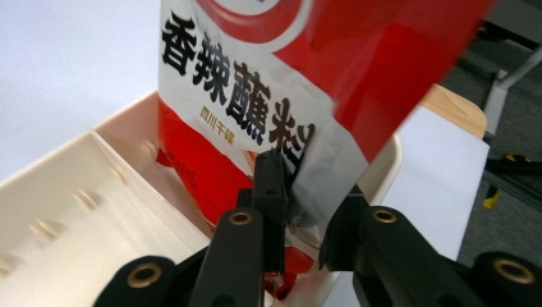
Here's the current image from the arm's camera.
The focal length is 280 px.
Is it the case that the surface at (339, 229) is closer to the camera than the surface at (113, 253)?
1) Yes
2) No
1) Yes
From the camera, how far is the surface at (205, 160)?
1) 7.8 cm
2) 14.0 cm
2) 14.0 cm
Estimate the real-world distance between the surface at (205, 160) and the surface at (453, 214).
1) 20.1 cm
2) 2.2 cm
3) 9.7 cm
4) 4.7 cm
1) 20.1 cm
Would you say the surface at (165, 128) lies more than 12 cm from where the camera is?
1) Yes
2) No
1) Yes
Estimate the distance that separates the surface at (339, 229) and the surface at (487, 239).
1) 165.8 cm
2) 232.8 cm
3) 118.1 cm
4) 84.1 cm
3) 118.1 cm
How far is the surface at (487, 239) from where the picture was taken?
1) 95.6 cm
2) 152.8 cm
1) 95.6 cm
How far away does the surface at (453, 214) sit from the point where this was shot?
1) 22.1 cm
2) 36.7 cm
1) 22.1 cm
